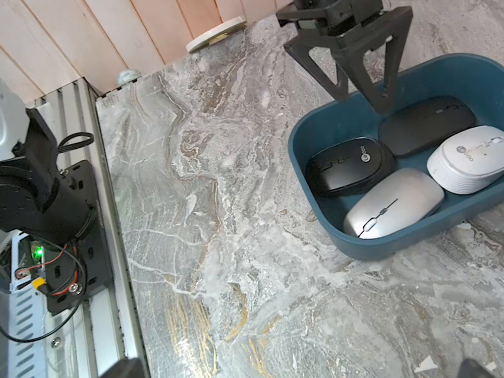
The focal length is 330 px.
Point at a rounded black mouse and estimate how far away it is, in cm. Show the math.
Pixel: (350, 166)
Edge pixels: (308, 181), (392, 153)
Size in pixels = sqrt((392 - 308)**2 + (181 - 153)**2) = 89 px
True size ~ 9.8 cm
Depth = focal length * true size / size in pixels = 330 * 9.8 / 89 = 36.3 cm
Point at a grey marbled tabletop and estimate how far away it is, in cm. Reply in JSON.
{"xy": [254, 331], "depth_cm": 31.8}
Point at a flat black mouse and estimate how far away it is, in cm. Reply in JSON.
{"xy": [429, 125], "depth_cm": 38.8}
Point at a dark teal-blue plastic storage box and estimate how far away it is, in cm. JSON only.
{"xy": [403, 241], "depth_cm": 30.1}
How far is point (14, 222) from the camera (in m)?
0.335
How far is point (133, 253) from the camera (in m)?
0.391
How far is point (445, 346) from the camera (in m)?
0.285
